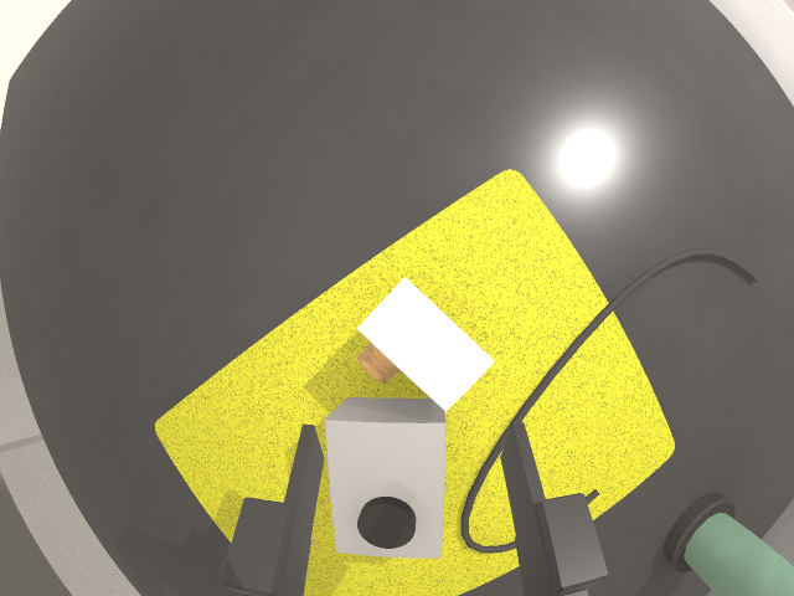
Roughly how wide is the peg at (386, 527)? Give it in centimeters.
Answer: 3
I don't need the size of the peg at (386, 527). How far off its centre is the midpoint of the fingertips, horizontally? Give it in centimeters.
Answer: 8
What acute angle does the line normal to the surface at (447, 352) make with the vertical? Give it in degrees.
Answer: 0
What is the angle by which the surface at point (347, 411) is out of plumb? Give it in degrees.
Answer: 0
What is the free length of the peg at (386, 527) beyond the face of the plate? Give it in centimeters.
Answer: 1
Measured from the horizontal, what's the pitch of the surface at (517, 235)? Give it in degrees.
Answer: 0
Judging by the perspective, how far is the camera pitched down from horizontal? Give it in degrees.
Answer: 84
